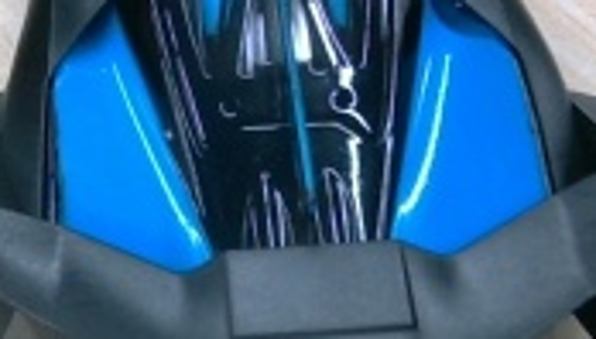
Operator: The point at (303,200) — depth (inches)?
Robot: Approximately 3 inches.
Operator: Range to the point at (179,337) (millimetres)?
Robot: Approximately 65 millimetres.
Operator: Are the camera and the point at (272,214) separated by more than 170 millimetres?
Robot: No.
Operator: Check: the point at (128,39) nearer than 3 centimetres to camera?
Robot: No.
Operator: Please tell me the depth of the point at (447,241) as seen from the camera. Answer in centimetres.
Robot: Approximately 8 centimetres.
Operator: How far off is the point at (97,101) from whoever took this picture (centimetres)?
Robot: Approximately 8 centimetres.
